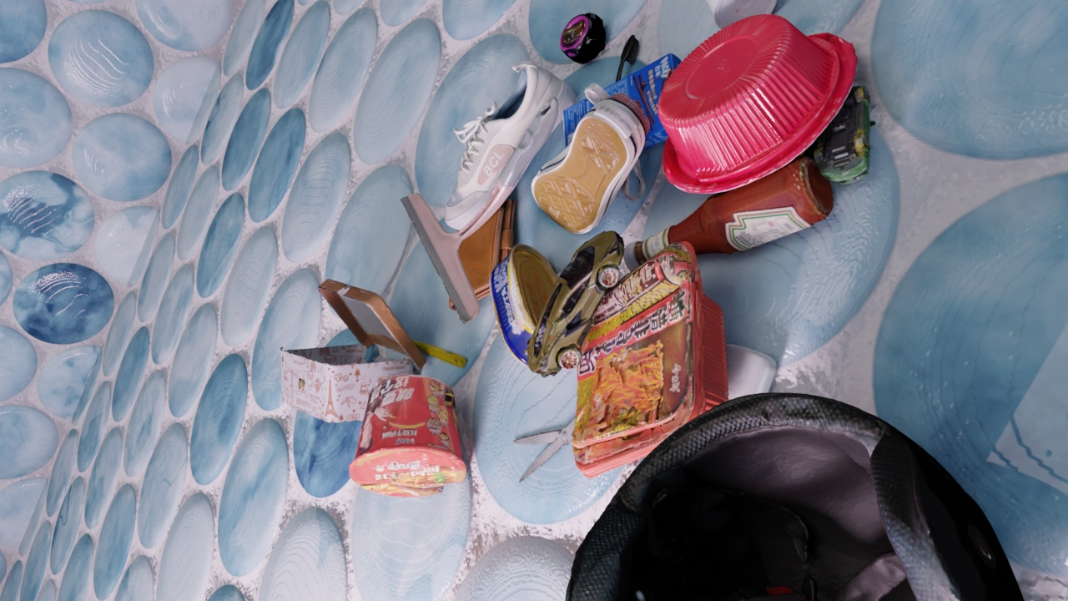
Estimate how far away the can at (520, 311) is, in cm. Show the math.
Opposite edges: (540, 252), (507, 346)
Actual size ~ 11.3 cm
Size in the image = sqrt((540 - 507)**2 + (346 - 252)**2) = 100 px
Focal length ~ 770 px
Depth = focal length * actual size / size in the image = 770 * 11.3 / 100 = 87.0 cm
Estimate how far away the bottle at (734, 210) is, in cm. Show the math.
Opposite edges: (629, 263), (826, 179)
Actual size ~ 19.8 cm
Size in the image = sqrt((826 - 629)**2 + (263 - 179)**2) = 214 px
Depth = focal length * actual size / size in the image = 770 * 19.8 / 214 = 71.2 cm
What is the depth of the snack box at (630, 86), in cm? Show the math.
Opposite edges: (563, 124), (680, 62)
Actual size ~ 14.9 cm
Size in the image = sqrt((680 - 563)**2 + (124 - 62)**2) = 132 px
Depth = focal length * actual size / size in the image = 770 * 14.9 / 132 = 86.9 cm
